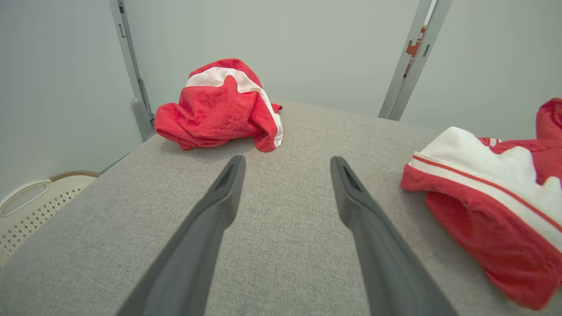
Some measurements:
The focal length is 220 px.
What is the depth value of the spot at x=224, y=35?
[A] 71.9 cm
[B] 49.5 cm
[A] 71.9 cm
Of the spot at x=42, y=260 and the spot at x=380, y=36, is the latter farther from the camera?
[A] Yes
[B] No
[A] Yes
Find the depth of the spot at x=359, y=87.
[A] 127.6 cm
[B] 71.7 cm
[B] 71.7 cm
